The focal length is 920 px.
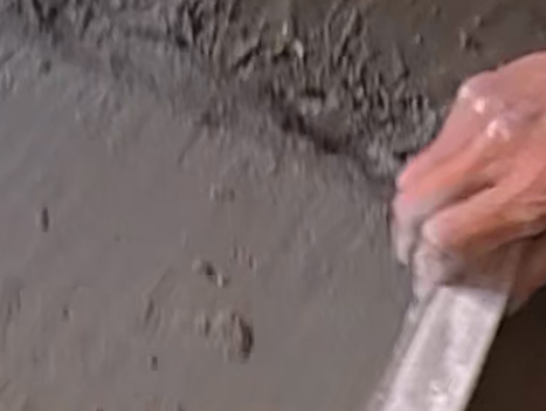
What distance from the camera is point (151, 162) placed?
17.52 inches

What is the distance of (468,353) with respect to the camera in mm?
358

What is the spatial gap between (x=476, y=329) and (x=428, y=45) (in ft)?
0.789

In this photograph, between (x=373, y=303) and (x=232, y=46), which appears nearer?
(x=373, y=303)

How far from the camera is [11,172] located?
44.3cm

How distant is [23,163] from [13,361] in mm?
93

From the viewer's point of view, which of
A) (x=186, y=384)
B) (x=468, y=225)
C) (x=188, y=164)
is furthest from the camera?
(x=188, y=164)

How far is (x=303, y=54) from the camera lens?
0.546m

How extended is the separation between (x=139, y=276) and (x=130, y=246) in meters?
0.015

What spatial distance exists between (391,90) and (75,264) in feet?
0.712

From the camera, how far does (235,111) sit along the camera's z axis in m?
0.475

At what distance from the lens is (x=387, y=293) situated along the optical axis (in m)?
0.424

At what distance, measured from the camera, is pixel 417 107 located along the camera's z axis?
0.536m

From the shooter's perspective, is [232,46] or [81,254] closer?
[81,254]

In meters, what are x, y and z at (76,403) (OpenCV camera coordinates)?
(-0.082, 0.082, 0.401)

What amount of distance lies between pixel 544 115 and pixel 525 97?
0.013 metres

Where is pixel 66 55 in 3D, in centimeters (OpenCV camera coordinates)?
(-10.6, -7.7, 47.7)

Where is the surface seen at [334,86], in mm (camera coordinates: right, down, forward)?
(36, -70, 535)

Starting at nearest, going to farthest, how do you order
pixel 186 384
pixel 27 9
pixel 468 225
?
pixel 468 225 < pixel 186 384 < pixel 27 9

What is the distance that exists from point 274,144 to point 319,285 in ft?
0.261

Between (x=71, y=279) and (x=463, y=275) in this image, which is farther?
(x=71, y=279)

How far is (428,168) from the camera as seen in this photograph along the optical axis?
36.9 cm

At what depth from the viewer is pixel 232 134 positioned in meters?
0.456
